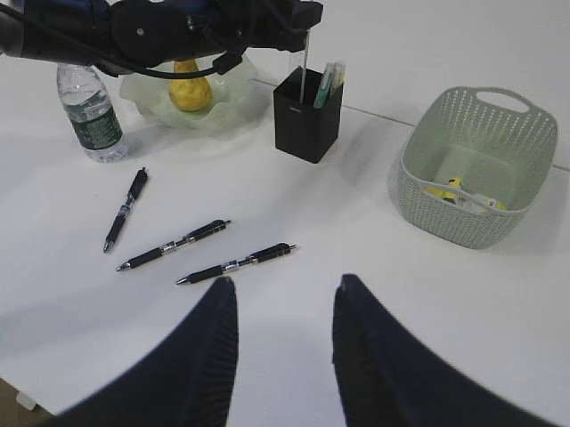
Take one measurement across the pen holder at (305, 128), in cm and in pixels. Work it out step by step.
Real size ≈ 12.4 cm
Opposite edges: (301, 157), (310, 70)
Apparent size = √((310 − 301)² + (157 − 70)²) = 87 px
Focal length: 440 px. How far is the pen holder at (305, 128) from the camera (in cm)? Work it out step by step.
Distance from the camera = focal length × real size / apparent size = 440 × 12.4 / 87 = 62.7 cm
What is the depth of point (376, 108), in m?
0.727
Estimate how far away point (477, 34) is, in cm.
86.2
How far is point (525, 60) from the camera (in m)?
0.797
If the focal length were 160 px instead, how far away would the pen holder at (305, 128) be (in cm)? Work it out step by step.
Distance from the camera = focal length × real size / apparent size = 160 × 12.4 / 87 = 22.8 cm
